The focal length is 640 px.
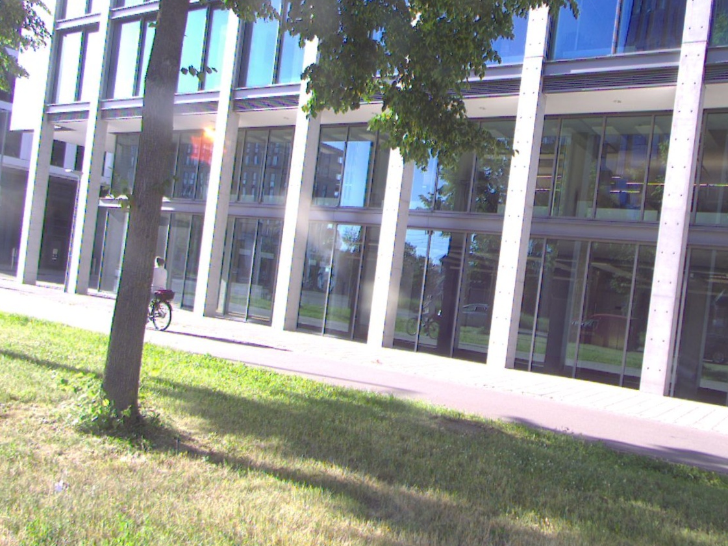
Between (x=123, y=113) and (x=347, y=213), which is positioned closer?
(x=347, y=213)

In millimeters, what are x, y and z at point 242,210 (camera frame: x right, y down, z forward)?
(-4283, -2151, 24236)

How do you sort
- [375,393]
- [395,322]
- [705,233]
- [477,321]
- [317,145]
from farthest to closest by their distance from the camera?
[477,321], [317,145], [395,322], [705,233], [375,393]

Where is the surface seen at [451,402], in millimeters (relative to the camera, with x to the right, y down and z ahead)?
(1382, 1954, 9907)

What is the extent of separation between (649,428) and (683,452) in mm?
1467

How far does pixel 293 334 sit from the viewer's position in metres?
18.9

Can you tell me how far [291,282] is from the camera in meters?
19.9

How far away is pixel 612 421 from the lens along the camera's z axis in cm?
932

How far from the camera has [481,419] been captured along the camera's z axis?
834 cm

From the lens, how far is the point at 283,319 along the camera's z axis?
19.8 m

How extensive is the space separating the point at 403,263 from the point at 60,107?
18896 mm

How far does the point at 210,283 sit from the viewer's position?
73.2 feet

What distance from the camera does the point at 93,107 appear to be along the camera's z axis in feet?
90.2

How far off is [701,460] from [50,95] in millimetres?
30266

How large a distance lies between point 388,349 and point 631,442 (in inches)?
380

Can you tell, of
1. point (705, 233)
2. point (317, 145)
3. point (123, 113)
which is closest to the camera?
point (705, 233)

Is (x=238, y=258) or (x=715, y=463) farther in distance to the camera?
(x=238, y=258)

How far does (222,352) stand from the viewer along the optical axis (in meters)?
13.5

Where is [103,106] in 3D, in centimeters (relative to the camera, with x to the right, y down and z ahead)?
(-1005, -623, 2729)

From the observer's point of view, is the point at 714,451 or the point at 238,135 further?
the point at 238,135

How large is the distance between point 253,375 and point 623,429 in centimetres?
577

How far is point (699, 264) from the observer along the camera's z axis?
15.6 meters

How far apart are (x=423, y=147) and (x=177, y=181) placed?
2.45 m
